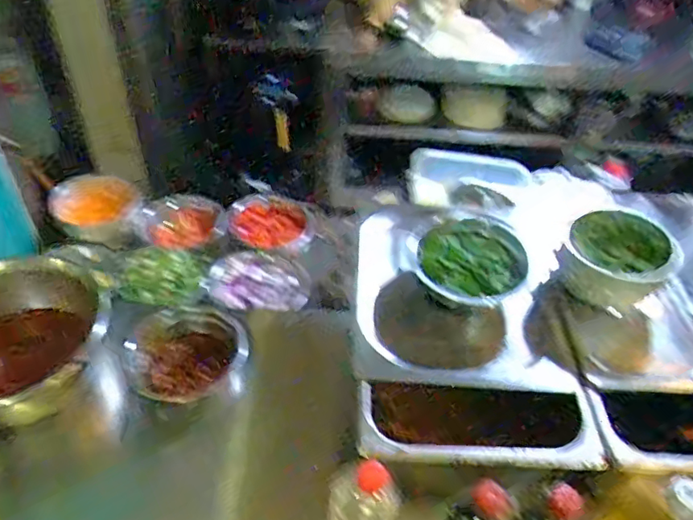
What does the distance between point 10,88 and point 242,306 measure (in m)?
1.250

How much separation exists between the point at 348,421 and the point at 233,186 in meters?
1.517

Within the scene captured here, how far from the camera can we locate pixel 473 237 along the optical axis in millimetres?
786

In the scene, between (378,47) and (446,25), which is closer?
(378,47)

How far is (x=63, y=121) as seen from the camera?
1782 mm

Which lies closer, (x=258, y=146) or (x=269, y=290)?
(x=269, y=290)

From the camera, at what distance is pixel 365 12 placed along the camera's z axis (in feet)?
6.673

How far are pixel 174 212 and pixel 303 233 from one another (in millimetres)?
269

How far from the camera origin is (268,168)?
2160 millimetres

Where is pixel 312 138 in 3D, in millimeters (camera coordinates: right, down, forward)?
(-127, -449, 2122)

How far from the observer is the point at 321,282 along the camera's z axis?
1013 mm

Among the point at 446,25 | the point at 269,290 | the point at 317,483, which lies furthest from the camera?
the point at 446,25

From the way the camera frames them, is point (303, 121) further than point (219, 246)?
Yes

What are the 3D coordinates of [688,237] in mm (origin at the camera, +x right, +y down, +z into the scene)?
(831, -56, 1424)

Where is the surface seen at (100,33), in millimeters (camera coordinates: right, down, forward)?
(-722, -663, 1652)

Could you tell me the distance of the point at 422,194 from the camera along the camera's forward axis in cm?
126.6

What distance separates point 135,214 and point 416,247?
0.636 metres

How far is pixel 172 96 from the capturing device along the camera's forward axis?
1.929m

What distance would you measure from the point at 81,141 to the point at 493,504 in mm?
1725

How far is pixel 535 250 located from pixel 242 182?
104.0 centimetres

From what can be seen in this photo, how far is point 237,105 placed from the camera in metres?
2.024

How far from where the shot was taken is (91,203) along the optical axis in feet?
3.689

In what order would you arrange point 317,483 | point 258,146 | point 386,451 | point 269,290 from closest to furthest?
point 386,451 → point 317,483 → point 269,290 → point 258,146
